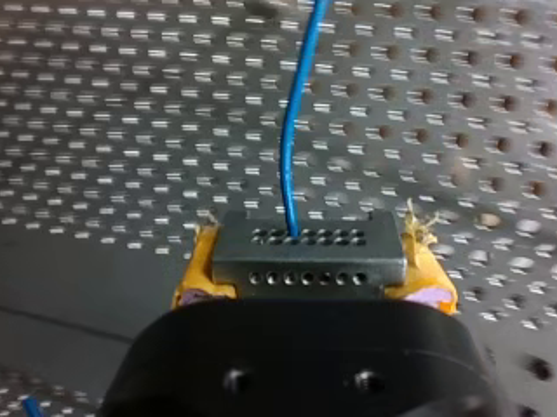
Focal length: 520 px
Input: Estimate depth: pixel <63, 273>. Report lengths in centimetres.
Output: 37.0 centimeters
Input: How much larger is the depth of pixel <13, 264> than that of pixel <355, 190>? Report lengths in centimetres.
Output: 9.4 centimeters
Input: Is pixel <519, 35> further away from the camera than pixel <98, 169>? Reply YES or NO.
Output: NO
